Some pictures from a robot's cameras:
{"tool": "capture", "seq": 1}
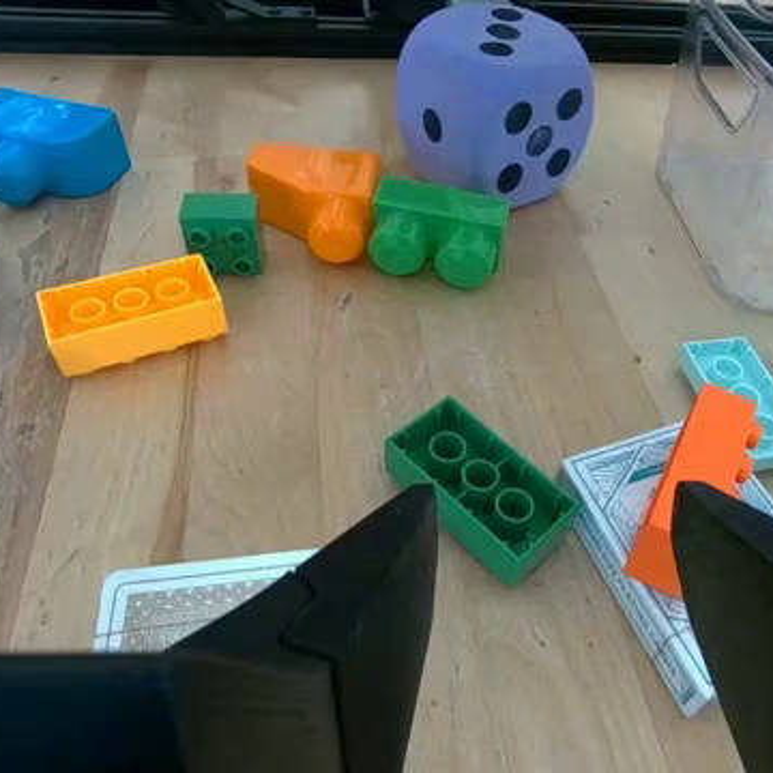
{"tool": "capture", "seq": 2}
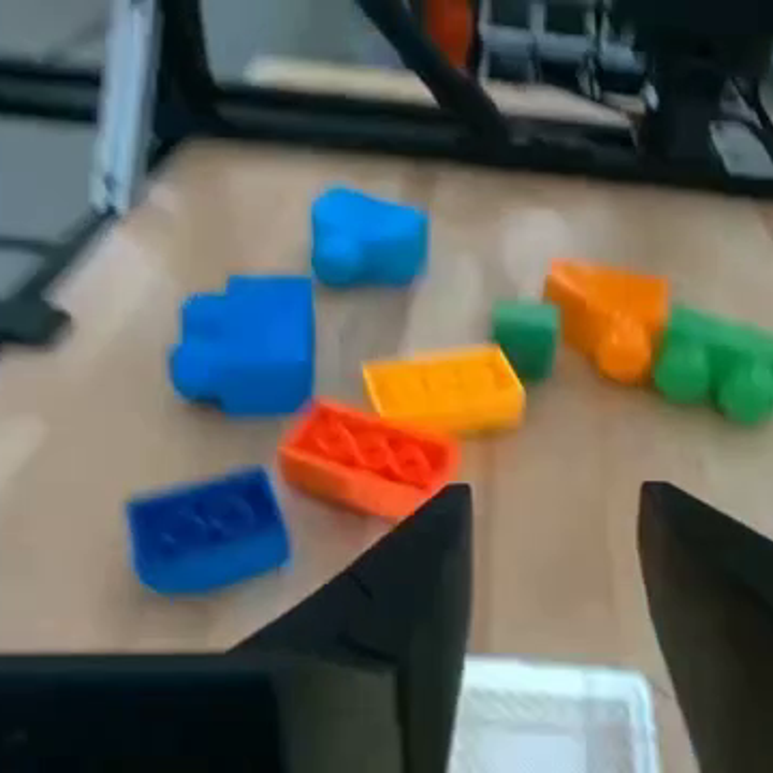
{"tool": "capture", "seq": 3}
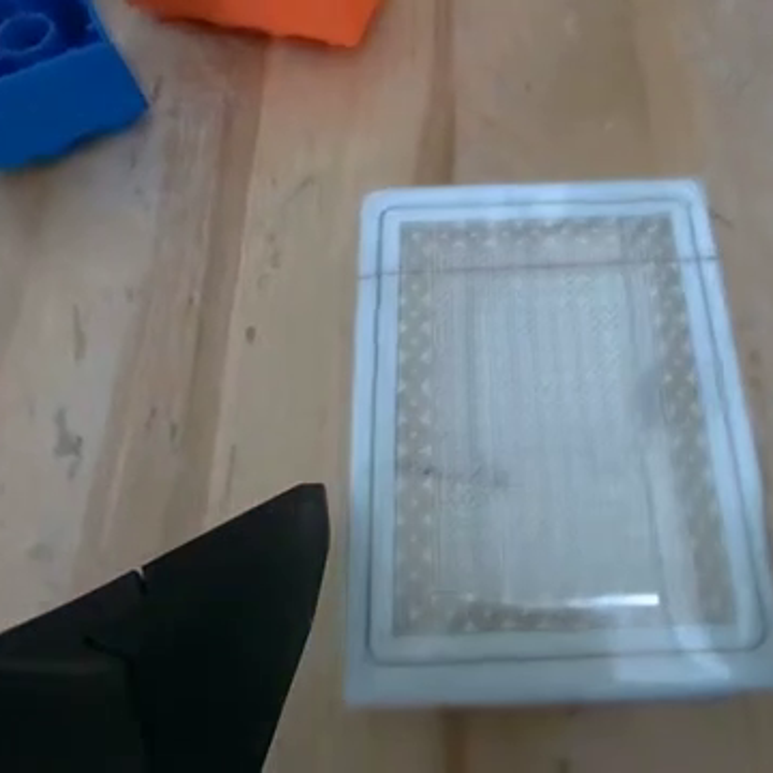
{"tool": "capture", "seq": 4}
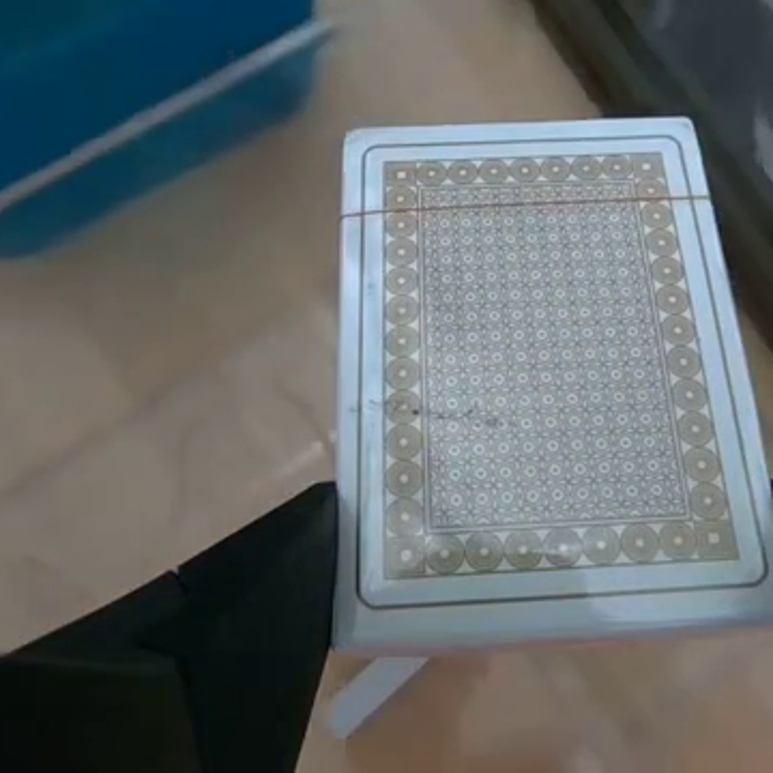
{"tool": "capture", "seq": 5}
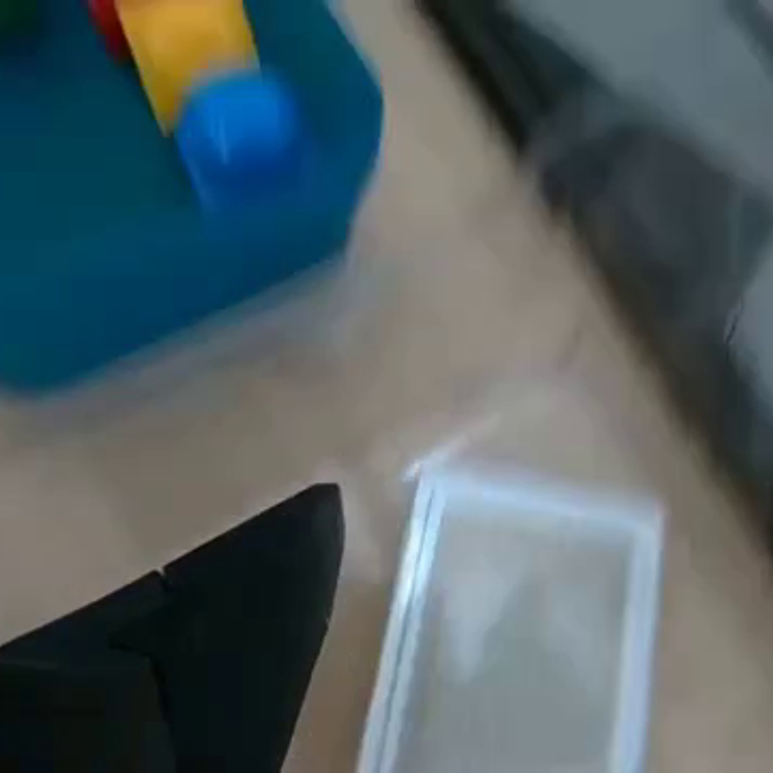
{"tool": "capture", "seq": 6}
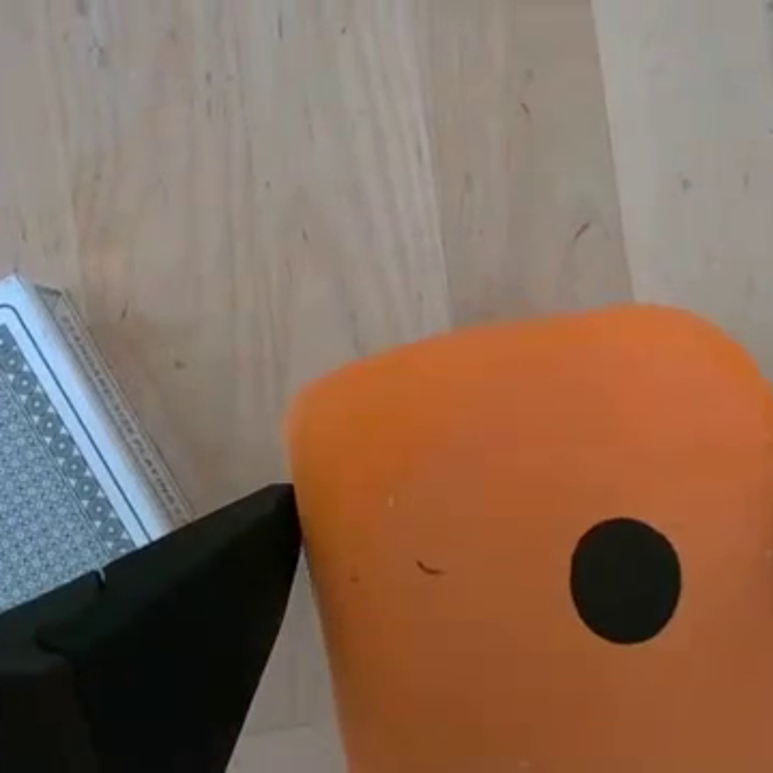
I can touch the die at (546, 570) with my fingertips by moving 0.002m to the left, 0.004m down and 0.011m back.
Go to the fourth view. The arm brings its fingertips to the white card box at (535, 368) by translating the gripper 0.003m to the left, 0.021m up and 0.006m forward.
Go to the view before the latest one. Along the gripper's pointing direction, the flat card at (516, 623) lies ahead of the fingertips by 0.046m.
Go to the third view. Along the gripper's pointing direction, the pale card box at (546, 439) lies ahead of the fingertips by 0.006m.
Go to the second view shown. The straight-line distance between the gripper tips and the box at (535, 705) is 0.119m.
